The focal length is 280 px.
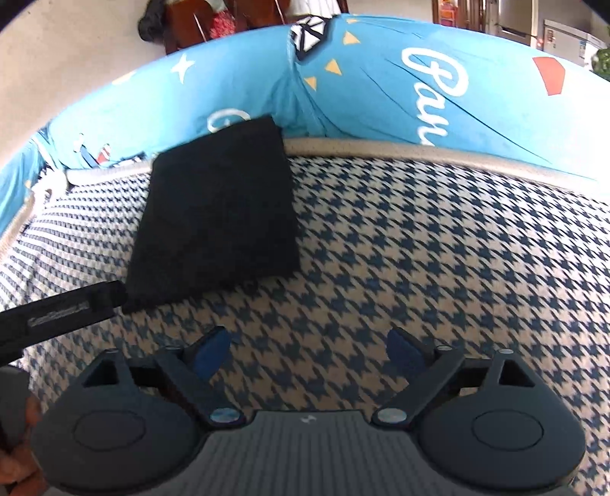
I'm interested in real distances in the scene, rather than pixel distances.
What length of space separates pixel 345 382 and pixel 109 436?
162 millimetres

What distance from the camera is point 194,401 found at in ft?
0.199

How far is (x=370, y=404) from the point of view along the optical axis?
0.556 feet

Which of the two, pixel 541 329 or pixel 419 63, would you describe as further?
pixel 419 63

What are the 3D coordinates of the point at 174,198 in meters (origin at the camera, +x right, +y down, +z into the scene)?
(-0.143, -0.071, 0.277)

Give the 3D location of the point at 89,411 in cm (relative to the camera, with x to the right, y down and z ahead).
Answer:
(-5.3, 3.5, 4.7)

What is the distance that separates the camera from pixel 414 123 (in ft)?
0.995

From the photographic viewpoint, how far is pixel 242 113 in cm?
34.8

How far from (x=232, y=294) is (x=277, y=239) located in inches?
2.53

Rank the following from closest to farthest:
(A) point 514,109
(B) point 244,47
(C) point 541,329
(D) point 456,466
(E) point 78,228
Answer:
1. (D) point 456,466
2. (C) point 541,329
3. (A) point 514,109
4. (B) point 244,47
5. (E) point 78,228

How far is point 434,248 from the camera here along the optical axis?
9.02 inches

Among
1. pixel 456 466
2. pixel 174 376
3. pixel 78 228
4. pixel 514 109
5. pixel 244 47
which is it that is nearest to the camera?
pixel 456 466

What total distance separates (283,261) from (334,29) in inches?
11.65

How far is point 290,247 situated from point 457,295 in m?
0.137

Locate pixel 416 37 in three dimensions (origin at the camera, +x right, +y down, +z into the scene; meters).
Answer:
(0.130, -0.271, 0.239)

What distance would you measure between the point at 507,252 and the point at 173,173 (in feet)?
1.182

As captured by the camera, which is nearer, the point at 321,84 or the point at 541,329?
the point at 541,329

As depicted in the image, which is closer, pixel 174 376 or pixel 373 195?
pixel 174 376

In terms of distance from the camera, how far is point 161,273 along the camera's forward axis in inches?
9.49

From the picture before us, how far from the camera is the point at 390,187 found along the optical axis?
28.0cm

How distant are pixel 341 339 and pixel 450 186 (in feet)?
0.661

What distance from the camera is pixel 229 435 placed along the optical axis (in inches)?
1.98

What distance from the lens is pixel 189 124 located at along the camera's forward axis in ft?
1.234
